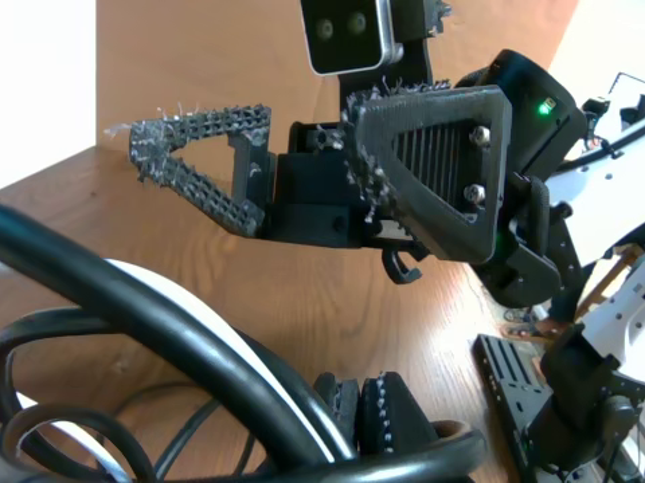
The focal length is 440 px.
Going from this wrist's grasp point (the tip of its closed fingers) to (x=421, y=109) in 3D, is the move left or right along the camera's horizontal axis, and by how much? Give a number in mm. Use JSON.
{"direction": "right", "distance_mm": 22}

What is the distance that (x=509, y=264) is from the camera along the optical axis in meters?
0.256

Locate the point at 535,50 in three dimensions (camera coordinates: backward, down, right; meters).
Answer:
(-0.770, -0.354, 0.393)

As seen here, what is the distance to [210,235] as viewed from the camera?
0.731m

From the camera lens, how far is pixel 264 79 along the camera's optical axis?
82.8 cm

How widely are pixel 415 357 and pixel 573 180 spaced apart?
14.38 inches

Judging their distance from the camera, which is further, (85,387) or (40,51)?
(40,51)

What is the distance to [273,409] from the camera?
0.201ft

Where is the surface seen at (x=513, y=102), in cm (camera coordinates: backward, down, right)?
(-23.4, -7.8, 10.7)

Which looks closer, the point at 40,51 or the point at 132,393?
the point at 132,393

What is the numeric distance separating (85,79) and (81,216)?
30.2cm

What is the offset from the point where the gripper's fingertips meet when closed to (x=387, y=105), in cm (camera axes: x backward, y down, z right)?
(-2.2, -7.1, 1.0)

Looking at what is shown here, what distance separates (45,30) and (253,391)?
0.826 metres

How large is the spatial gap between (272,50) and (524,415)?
714 millimetres

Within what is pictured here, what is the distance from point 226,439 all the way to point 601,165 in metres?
0.385

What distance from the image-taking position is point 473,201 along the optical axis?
5.82 inches

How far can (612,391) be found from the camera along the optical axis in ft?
1.191

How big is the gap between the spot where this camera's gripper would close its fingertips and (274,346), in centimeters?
45.4

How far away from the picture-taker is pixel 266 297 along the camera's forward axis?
0.619 meters

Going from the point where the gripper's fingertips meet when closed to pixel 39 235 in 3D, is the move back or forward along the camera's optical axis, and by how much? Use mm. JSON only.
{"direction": "back", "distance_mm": 34}

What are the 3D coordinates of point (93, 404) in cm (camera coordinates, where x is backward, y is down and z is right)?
(-41.2, 14.8, -20.6)

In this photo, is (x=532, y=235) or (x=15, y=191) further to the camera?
(x=15, y=191)

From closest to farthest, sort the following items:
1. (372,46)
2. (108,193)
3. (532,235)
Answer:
(372,46) → (532,235) → (108,193)

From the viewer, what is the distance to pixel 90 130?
89.3 centimetres

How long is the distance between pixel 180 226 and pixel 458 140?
0.651 m

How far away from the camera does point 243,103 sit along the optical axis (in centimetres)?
85.2

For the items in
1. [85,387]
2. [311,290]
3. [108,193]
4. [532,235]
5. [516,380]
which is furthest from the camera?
[108,193]
